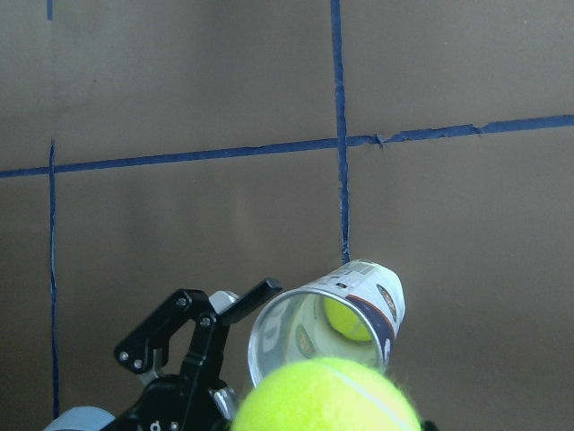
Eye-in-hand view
Prompt: Is distance camera to the surface at 61,242 smaller than 0.3 meters?
Response: No

Prompt: I'm trying to figure out if the surface at 179,161 or the surface at 443,197 is closer to the camera. Which?
Response: The surface at 443,197

Prompt: Tell me the distance from the viewpoint to the surface at 328,218. (Unit: m)
Response: 0.43 meters

